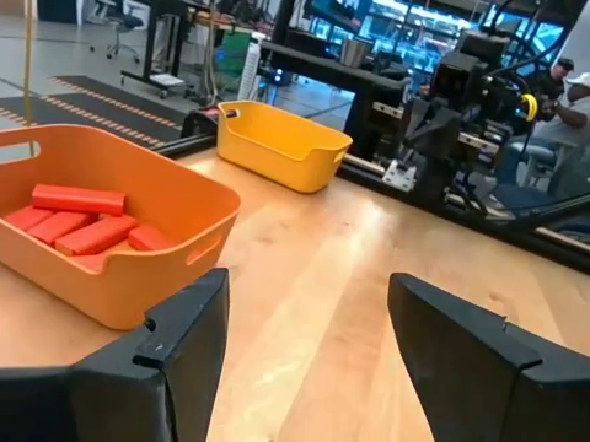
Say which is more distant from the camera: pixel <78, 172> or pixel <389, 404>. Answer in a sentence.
Pixel <78, 172> sits farther back.

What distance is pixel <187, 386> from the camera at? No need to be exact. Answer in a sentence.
It's roughly 0.08 m from the lens.

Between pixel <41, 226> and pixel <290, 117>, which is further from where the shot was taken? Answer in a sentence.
Pixel <290, 117> is farther.

